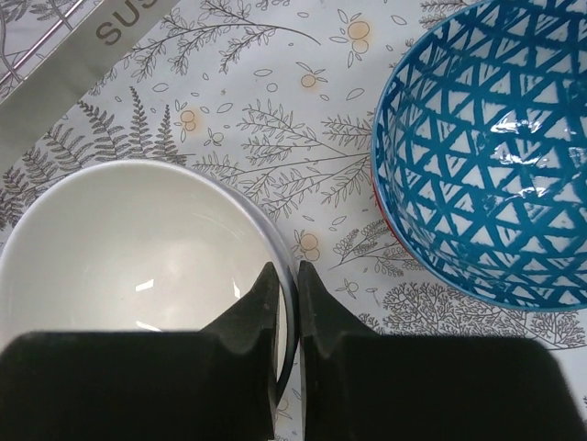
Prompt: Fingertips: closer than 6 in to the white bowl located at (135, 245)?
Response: yes

